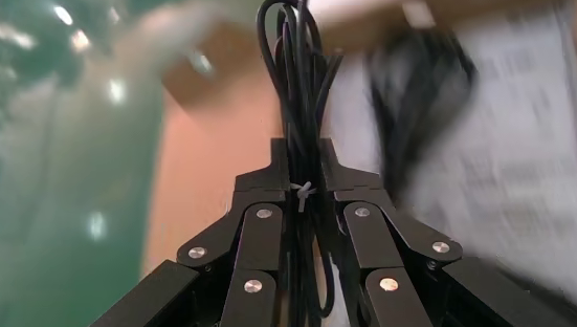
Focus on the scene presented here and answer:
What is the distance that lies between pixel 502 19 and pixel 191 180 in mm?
288

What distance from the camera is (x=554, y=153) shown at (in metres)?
0.258

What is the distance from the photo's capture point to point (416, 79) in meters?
0.308

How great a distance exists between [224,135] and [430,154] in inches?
6.81

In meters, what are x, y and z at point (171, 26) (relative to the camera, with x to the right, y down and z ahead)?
(-0.524, -0.611, 1.989)

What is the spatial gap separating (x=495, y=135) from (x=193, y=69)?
10.28 inches

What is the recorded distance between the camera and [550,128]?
0.860 ft

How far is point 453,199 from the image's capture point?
28.7cm

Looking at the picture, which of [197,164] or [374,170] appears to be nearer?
[374,170]

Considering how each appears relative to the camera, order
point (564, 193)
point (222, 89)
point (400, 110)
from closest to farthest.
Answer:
1. point (564, 193)
2. point (400, 110)
3. point (222, 89)

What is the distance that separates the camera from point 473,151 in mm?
286

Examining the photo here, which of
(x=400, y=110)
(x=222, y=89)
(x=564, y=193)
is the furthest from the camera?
(x=222, y=89)

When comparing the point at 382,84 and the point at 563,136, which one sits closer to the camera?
the point at 563,136

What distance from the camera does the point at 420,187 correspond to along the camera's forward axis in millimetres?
302

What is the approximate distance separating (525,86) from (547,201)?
0.229 ft

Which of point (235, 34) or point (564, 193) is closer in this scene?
point (564, 193)

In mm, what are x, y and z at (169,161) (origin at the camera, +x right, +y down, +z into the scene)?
(-127, -2, 481)

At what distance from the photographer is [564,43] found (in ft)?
0.874

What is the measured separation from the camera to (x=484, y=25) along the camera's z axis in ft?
0.980

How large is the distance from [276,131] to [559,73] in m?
0.178

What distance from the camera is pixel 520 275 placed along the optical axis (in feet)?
0.841

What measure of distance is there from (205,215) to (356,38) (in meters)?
0.193

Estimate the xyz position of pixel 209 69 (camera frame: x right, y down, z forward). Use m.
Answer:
(-0.071, -0.085, 0.408)
